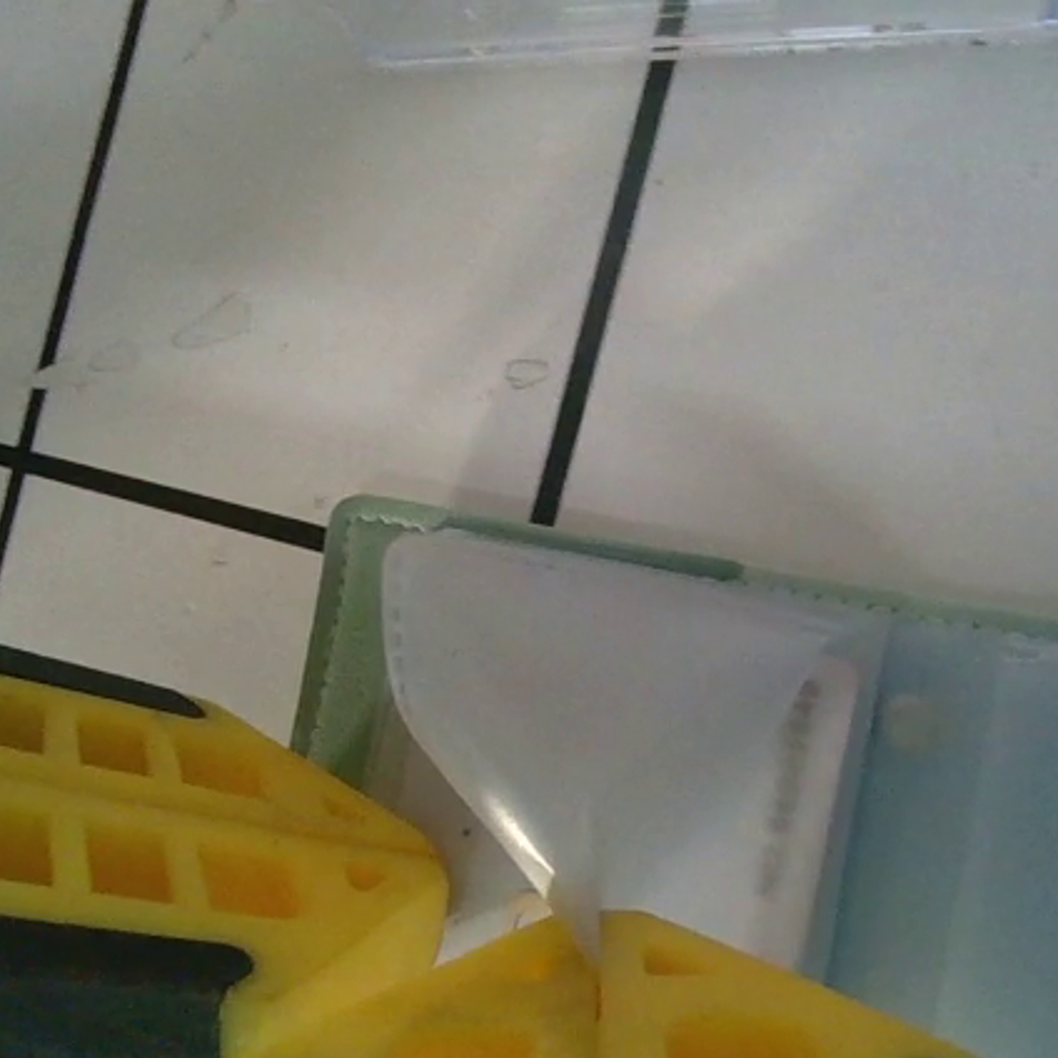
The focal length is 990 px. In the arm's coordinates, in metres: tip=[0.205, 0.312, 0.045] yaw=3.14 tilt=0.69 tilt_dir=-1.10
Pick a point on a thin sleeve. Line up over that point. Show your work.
Thin sleeve: at (600, 712)
Spot straight below the gripper: (666, 928)
Error right in the picture ~ -0.006 m
Error up in the picture ~ 0.025 m
Picture right, in the arm's axes = (cos(yaw), sin(yaw)) = (cos(3.14), sin(3.14)) = (-1.000, 0.002)
Picture up, in the arm's axes = (-sin(yaw), cos(yaw)) = (-0.002, -1.000)
Move = error right * picture right + error up * picture up = -0.006 * (-1.000, 0.002) + 0.025 * (-0.002, -1.000) = (0.006, -0.025) m
New position = tip + move = (0.205, 0.312) + (0.006, -0.025) = (0.211, 0.287) m
Distance to move = sqrt(0.006**2 + (-0.025)**2) = 0.026 m
Lined up before moving (within 0.02 m)? 0.026 >= 0.02, so no
